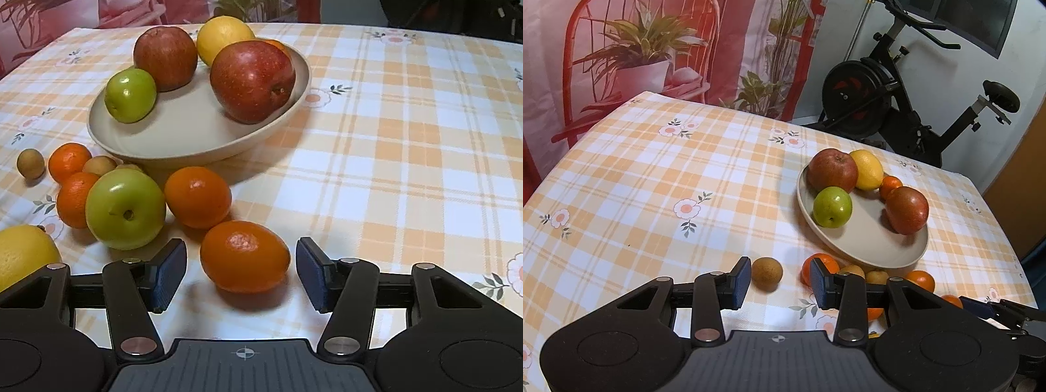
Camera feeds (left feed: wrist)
Any idea how wide the green apple at pixel (130, 94) is?
A: 3.0cm
B: 4.7cm
B
I want to know how far the green apple at pixel (130, 94) is from the camera.
A: 55.3cm
B: 27.7cm
C: 39.1cm
B
How far apart are the tabletop at pixel (419, 136) and the green apple at pixel (130, 94) in real space, point to point?
A: 9.0cm
B: 37.4cm
C: 14.5cm
D: 23.3cm
D
